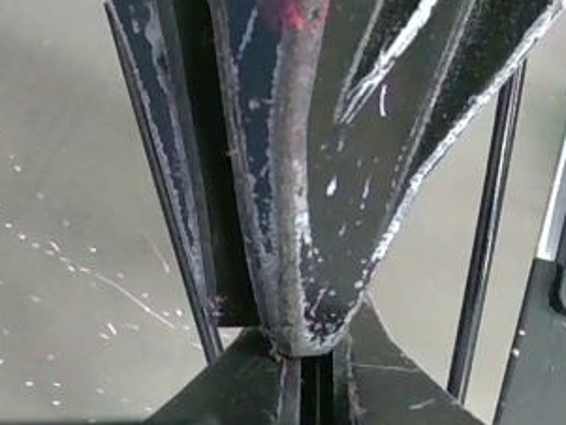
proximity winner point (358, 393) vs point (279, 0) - Point (279, 0).
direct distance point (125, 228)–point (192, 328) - 5.1 centimetres.
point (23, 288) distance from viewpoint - 29.9 centimetres.
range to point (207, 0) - 7.7 centimetres.
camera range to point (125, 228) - 31.5 centimetres.
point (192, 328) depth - 31.3 centimetres.
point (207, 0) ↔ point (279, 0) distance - 1.6 centimetres.
